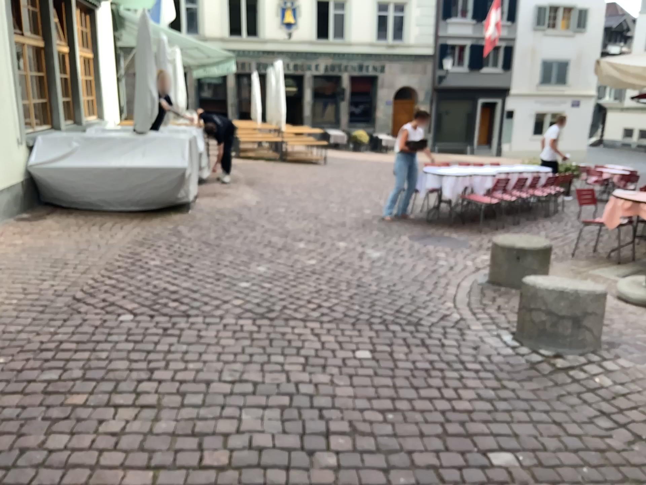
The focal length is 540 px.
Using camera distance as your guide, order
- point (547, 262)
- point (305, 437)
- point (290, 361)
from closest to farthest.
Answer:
point (305, 437)
point (290, 361)
point (547, 262)

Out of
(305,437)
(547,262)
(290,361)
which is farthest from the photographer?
(547,262)

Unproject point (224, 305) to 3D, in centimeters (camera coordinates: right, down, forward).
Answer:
(-66, 44, 382)

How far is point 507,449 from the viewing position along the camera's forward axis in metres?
2.28

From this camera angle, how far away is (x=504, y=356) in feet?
10.6

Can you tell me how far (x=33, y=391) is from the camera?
257cm

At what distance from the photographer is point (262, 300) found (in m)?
3.98

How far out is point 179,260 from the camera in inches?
192

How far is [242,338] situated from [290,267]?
1626mm

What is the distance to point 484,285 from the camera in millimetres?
4789

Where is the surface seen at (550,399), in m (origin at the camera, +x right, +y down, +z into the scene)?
(1.17, 0.79, 2.73)

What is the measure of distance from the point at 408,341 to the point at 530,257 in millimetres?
1856

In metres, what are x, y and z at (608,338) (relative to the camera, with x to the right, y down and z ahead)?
(1.89, 0.62, 3.53)

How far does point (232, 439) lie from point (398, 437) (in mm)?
713

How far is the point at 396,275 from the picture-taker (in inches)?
193

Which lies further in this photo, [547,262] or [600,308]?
[547,262]

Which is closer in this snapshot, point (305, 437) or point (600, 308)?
point (305, 437)

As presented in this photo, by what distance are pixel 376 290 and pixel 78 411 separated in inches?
101

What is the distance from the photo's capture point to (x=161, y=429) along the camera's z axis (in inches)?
90.6

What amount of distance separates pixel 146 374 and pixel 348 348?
1164 mm

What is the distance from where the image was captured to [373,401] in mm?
2637

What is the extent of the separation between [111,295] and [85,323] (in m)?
0.53

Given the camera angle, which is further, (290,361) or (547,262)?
(547,262)
